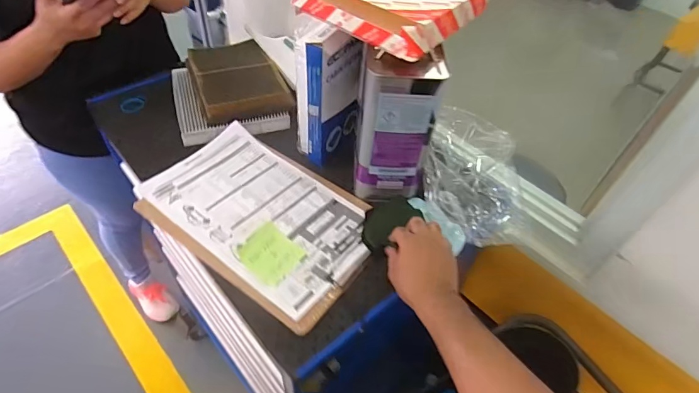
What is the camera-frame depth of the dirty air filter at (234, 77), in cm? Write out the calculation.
Edges: (194, 90), (282, 75)
True span across the view ~ 17.5 cm
Apparent span = sqrt((282 - 194)**2 + (90 - 75)**2) = 89 px
Focal length ~ 410 px
Distance = focal length * true span / apparent span = 410 * 17.5 / 89 = 80.6 cm
